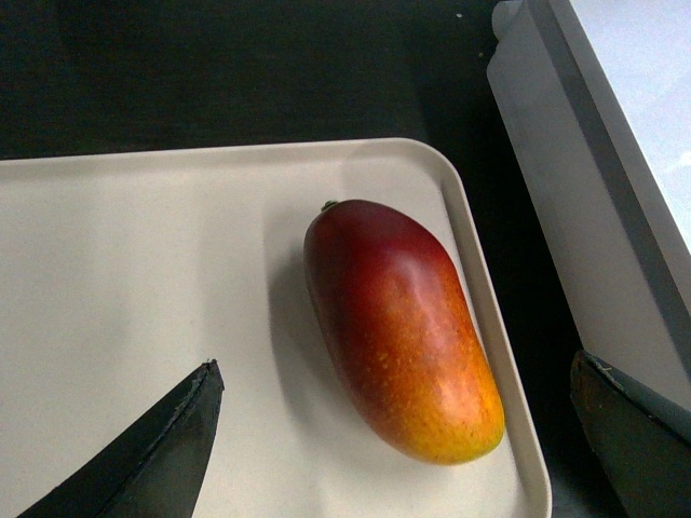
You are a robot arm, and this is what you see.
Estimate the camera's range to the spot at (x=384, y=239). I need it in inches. The spot at (x=384, y=239) lies at roughly 6.4 inches from the camera.
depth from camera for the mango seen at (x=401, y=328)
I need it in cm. The range from the camera to the mango seen at (x=401, y=328) is 15.1 centimetres.
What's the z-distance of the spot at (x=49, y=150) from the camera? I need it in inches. Looking through the camera, the spot at (x=49, y=150) is about 9.1 inches away.
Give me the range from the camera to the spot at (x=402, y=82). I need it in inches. The spot at (x=402, y=82) has a depth from the camera of 10.9 inches.
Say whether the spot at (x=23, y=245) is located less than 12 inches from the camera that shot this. Yep.
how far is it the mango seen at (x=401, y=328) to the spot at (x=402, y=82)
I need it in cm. The actual distance between the mango seen at (x=401, y=328) and the spot at (x=402, y=82) is close to 19.0 centimetres.
